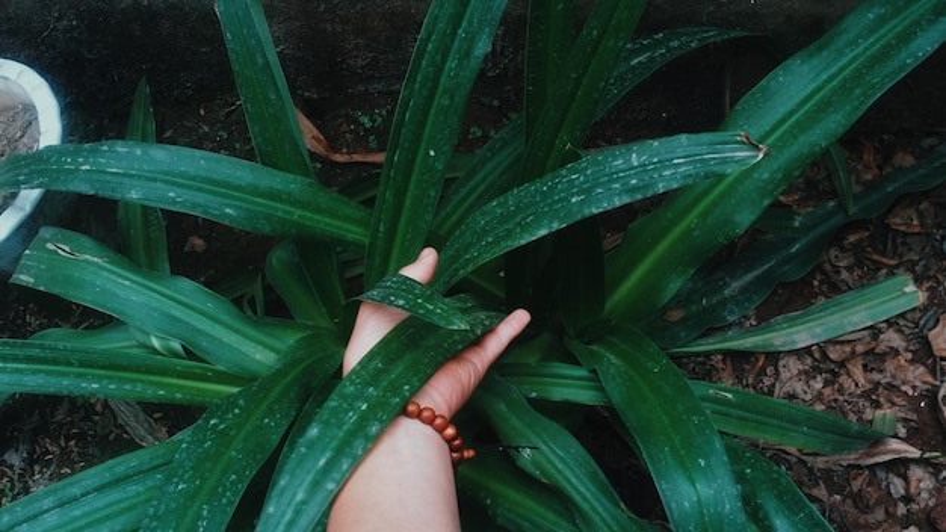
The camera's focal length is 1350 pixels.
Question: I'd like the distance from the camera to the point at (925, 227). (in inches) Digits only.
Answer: 47.6

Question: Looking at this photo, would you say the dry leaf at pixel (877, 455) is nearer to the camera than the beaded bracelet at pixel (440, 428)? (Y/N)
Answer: N

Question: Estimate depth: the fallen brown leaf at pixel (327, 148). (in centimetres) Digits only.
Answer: 129.4

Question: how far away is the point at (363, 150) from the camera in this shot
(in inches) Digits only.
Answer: 51.6

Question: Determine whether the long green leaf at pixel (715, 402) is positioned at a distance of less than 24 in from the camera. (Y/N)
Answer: N

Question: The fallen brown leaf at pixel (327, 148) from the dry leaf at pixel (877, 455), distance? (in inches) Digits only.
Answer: 22.6

